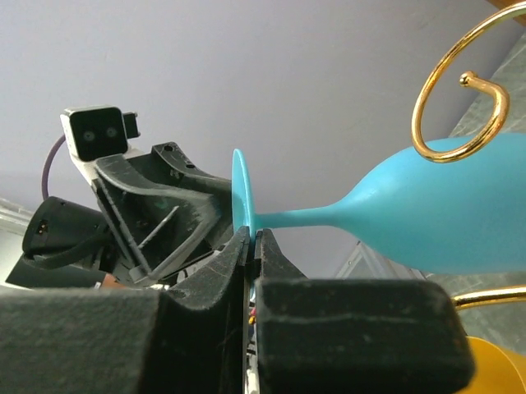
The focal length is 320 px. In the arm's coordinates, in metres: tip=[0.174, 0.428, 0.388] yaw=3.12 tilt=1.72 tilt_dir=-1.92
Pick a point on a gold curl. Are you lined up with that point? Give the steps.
Gold curl: pixel (499, 105)
Going straight down, the gripper lands at: (262, 231)
Offset right in the image ≈ 0.090 m
Offset up in the image ≈ -0.023 m (measured parallel to the ground, though from here the point appears above the landing spot)
Image right, in the arm's axes = (cos(yaw), sin(yaw)) = (cos(3.12), sin(3.12)) = (-1.000, 0.022)
Image up, in the arm's axes = (-sin(yaw), cos(yaw)) = (-0.022, -1.000)
Move = offset right * image right + offset up * image up = 0.090 * (-1.000, 0.022) + (-0.023) * (-0.022, -1.000) = (-0.089, 0.025) m
New position = tip + move = (0.174, 0.428) + (-0.089, 0.025) = (0.085, 0.453) m
Distance to move = sqrt((-0.089)^2 + 0.025^2) = 0.092 m
Lined up (within 0.02 m)? 0.092 >= 0.02, so no
